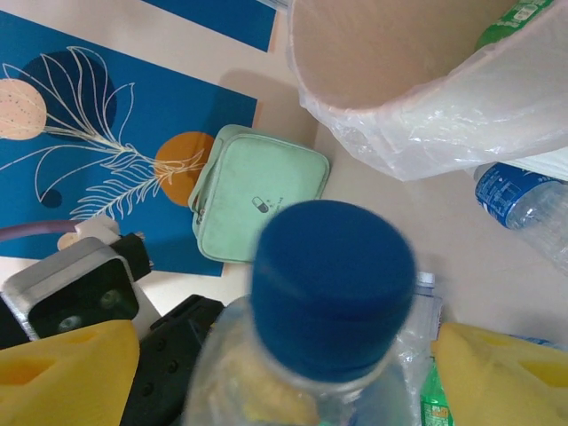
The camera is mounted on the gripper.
Find the distance between the blue cap near (333, 284) and the camera. Use a full sentence.
In this image, the depth of the blue cap near (333, 284) is roughly 5.5cm.
I'm trying to tell which is farther from the camera, the point at (114, 291) or the point at (160, 296). Use a full sentence.
Measured from the camera, the farther of the point at (114, 291) and the point at (160, 296) is the point at (160, 296).
Say whether the point at (48, 382) is located less than 12cm from the camera that shot this.
yes
what depth is the point at (284, 200) at
Use a full sentence.
The z-distance from the camera to the point at (284, 200) is 68.4cm.
What's the 3D distance the blue cap near (333, 284) to the point at (114, 291)? Use a full sentence.
A string stretched from the blue cap near (333, 284) to the point at (114, 291) would measure 14.0cm.
What is the distance between the camera and the point at (551, 29)? Use a full sentence.
The camera sees the point at (551, 29) at a depth of 10.0cm.
the point at (548, 381) or the point at (162, 290) nearer to camera
Use a full sentence.
Between the point at (548, 381) and the point at (162, 290), the one more in the foreground is the point at (548, 381).
